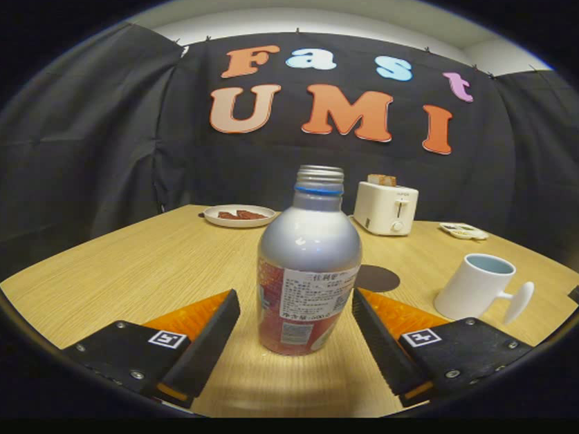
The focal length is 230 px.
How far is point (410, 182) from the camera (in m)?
0.825
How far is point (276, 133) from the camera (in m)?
0.849
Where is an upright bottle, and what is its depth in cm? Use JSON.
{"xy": [308, 269], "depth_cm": 13.1}
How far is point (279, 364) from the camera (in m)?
0.158
